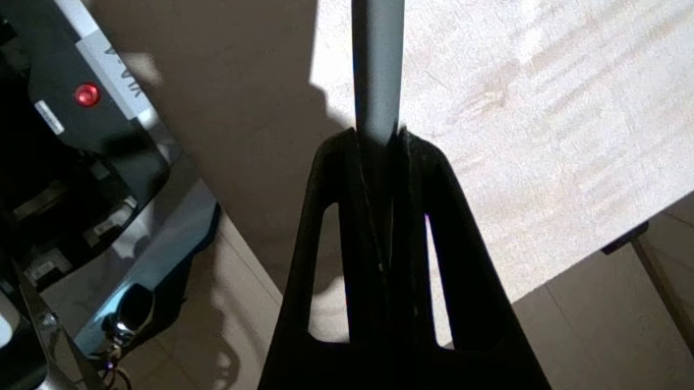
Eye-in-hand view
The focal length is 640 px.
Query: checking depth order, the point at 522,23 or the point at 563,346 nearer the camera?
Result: point at 522,23
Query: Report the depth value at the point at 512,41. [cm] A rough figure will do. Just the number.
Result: 24
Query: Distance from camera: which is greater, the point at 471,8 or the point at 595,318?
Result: point at 595,318
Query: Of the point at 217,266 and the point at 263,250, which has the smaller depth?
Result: point at 263,250
